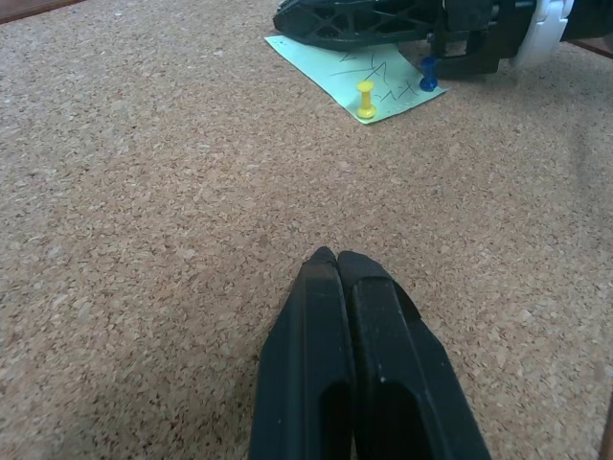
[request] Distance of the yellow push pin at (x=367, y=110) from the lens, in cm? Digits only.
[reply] 14.8
